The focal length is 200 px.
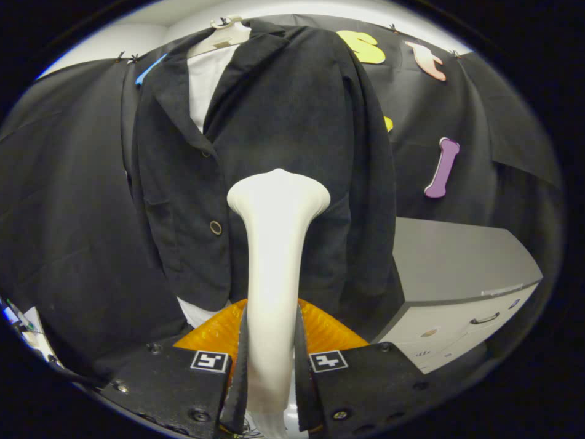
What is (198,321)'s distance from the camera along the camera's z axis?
347mm

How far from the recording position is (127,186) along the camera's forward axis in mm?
686

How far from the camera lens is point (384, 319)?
25.4cm

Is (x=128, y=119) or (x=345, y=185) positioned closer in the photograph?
(x=345, y=185)

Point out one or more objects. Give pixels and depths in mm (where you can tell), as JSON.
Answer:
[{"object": "grey cabinet", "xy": [459, 268]}, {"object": "drawer handle", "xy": [484, 318]}, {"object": "pale hanger", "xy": [222, 34]}, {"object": "garment steamer", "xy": [274, 262], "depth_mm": 124}, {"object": "white shirt", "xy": [207, 84], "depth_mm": 215}, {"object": "dark jacket", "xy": [269, 120], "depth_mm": 221}]

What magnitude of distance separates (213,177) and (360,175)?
201 mm

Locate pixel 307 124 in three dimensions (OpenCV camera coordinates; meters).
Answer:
(0.022, -0.135, 0.218)

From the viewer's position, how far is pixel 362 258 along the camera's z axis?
0.937 ft

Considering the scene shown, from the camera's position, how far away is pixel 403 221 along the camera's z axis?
0.436 metres

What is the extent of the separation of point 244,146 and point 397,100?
2.142 ft

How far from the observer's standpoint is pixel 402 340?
25.3 cm

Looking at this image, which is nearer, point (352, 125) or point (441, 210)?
point (352, 125)

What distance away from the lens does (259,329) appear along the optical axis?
0.325 feet

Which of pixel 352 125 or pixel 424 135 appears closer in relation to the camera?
pixel 352 125

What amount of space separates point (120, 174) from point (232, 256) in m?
0.848

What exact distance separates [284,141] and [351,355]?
245 mm

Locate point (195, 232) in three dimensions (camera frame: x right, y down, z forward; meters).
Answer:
(-0.150, 0.023, 0.283)

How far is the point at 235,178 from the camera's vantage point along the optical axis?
253 mm
